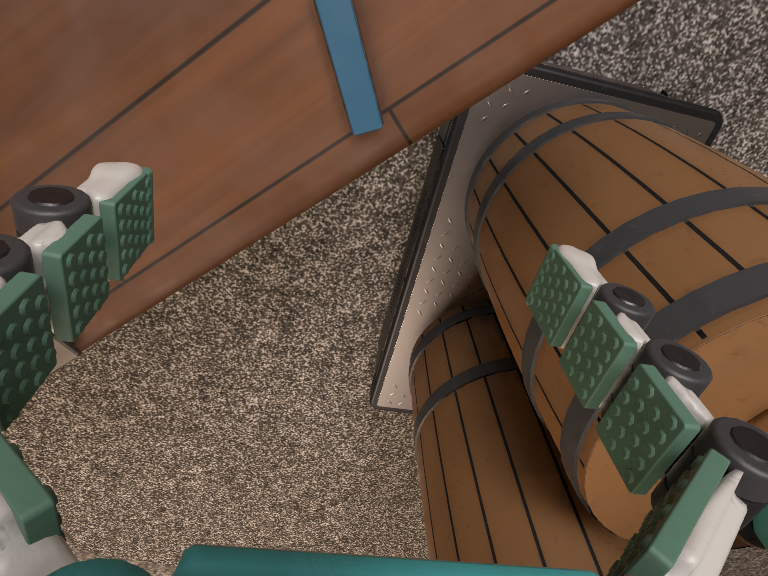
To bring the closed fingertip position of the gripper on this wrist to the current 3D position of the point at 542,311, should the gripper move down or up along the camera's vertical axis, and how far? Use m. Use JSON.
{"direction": "down", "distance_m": 0.021}

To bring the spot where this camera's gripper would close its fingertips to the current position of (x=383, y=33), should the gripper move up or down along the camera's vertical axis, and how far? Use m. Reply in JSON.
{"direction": "up", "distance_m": 0.123}

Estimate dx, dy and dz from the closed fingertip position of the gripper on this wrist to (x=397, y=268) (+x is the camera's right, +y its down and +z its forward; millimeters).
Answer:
(40, -33, 1047)

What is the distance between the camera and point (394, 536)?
184.8 centimetres

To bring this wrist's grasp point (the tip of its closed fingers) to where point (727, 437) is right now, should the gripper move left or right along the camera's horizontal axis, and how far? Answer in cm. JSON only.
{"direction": "right", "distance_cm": 7.2}

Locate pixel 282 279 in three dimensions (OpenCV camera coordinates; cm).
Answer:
(-24.5, -2.1, 119.5)

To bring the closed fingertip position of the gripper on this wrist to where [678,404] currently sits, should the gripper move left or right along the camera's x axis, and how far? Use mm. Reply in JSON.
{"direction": "right", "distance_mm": 66}

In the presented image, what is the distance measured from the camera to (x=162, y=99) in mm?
279

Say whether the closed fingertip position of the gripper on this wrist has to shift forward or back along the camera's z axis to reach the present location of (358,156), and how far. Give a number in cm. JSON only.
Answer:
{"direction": "forward", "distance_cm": 15.4}

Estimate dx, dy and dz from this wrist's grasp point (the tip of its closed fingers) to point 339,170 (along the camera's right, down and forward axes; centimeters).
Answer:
(-2.0, -5.9, 15.9)

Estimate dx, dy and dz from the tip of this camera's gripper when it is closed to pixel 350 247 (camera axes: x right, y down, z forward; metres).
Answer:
(-0.070, -0.080, 1.008)

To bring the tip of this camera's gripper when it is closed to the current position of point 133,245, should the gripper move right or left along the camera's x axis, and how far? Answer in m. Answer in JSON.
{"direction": "left", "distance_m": 0.058}

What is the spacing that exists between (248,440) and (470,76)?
56.50 inches

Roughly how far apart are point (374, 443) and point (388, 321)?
0.574 meters

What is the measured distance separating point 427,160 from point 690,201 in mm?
634

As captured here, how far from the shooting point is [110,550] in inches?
70.64

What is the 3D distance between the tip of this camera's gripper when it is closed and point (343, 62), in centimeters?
16.0

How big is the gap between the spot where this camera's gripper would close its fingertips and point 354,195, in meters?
0.957

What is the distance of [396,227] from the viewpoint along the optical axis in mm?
1135

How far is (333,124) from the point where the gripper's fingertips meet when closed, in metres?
0.166
